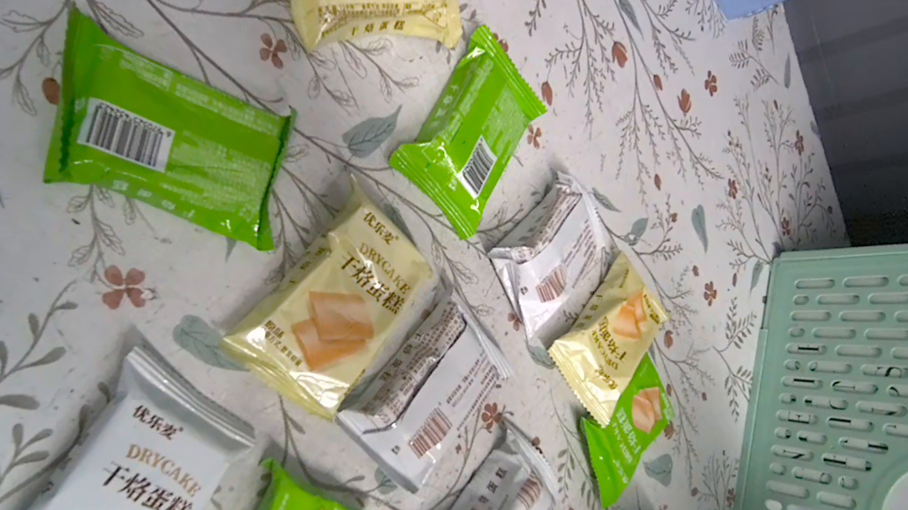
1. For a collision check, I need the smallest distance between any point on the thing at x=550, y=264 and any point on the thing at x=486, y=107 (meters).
0.014
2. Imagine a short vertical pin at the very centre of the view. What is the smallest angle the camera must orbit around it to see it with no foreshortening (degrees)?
50
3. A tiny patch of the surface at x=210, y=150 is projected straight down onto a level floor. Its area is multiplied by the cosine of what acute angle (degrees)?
0
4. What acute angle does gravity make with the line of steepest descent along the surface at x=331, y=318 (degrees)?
79
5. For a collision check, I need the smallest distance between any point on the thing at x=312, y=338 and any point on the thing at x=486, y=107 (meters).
0.033
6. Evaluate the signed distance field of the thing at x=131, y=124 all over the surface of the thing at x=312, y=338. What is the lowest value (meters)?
0.010
